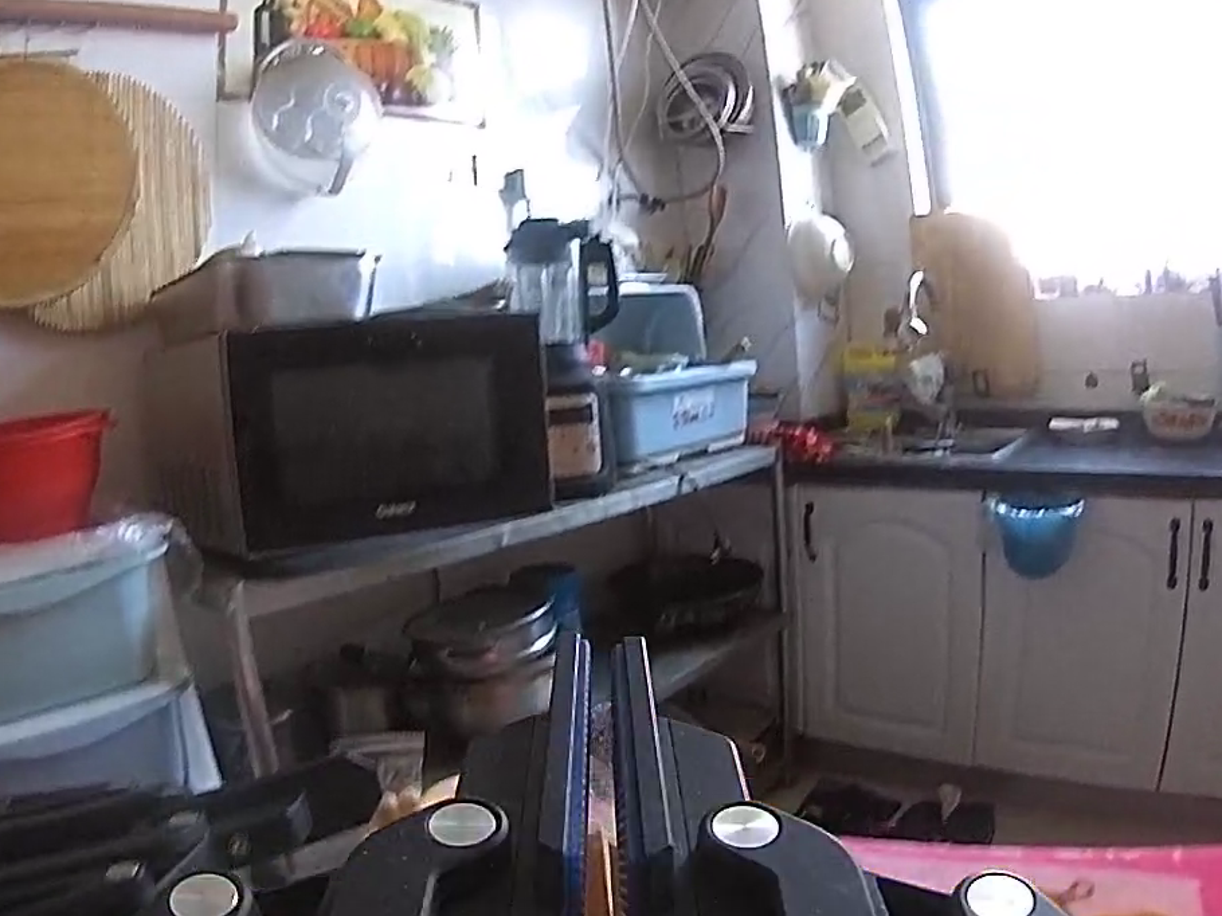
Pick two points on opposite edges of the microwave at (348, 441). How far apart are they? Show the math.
Real span ~ 25.4 cm
Endpoints: (336, 322), (359, 540)
Apparent span = sqrt((359 - 336)**2 + (540 - 322)**2) = 219 px
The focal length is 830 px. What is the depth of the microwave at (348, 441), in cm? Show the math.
Distance = focal length * real span / apparent span = 830 * 25.4 / 219 = 96.3 cm
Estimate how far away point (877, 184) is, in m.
2.02
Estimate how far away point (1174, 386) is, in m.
1.58
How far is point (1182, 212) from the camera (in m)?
1.57
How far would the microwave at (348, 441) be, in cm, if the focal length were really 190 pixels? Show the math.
Distance = focal length * real span / apparent span = 190 * 25.4 / 219 = 22.0 cm
